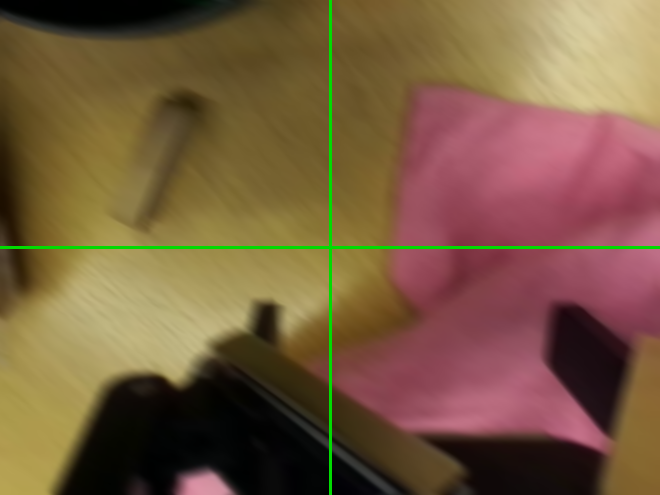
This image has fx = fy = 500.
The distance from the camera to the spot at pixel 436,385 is 18.4 centimetres.
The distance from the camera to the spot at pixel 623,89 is 18.9 centimetres.
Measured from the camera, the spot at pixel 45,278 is 22.6 centimetres away.
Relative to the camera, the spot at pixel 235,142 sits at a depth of 20.6 centimetres.
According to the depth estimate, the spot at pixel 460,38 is 19.0 centimetres from the camera.
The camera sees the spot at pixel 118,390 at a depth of 10.1 centimetres.
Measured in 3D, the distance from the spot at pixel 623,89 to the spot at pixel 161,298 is 20.5 centimetres.
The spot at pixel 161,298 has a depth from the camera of 22.5 centimetres.
